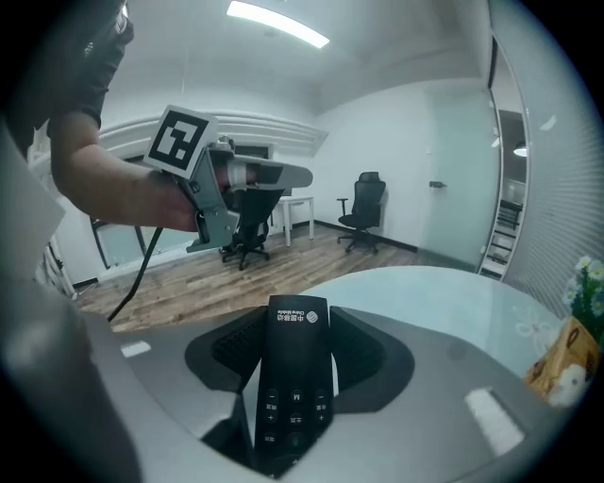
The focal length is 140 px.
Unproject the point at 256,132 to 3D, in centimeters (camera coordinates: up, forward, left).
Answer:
(195.4, 218.5, 81.8)

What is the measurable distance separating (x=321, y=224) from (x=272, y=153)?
1.91 metres

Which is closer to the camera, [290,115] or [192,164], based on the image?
[192,164]

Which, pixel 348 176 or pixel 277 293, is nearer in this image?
pixel 277 293

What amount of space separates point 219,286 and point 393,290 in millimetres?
1618

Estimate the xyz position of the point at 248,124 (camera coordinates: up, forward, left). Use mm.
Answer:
(1839, 1831, 834)

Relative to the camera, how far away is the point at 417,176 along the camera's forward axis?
1.54m

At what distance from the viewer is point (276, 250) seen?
2.21m

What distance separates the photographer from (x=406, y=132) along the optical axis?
1443mm

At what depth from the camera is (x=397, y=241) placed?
80.39 inches

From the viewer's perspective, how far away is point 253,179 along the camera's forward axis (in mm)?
147

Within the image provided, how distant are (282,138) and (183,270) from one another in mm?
2902

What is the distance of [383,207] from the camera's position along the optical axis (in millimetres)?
2101

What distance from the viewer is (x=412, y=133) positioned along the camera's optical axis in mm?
1377

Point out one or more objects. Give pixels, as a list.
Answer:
- slim black plastic remote control (294, 369)

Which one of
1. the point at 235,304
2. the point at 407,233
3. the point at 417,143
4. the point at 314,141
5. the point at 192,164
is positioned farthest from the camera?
the point at 314,141

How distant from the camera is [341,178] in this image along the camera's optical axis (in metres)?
2.62

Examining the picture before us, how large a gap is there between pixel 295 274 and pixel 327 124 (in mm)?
2961
